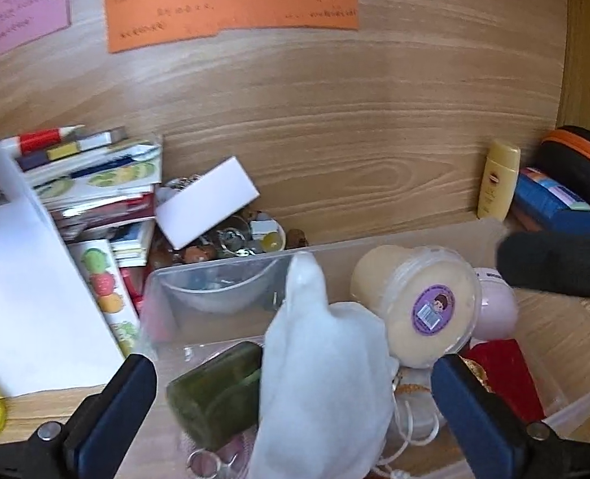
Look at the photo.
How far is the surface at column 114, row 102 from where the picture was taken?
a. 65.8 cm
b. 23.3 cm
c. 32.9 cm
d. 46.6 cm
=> b
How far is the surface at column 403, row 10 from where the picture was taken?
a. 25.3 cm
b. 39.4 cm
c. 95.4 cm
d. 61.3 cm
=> a
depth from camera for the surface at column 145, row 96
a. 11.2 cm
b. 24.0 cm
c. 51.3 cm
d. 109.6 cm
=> b
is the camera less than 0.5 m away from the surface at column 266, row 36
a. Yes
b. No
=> a
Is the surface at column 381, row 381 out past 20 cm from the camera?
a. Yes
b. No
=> b
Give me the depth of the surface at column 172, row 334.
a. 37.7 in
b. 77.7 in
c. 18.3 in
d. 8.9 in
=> d
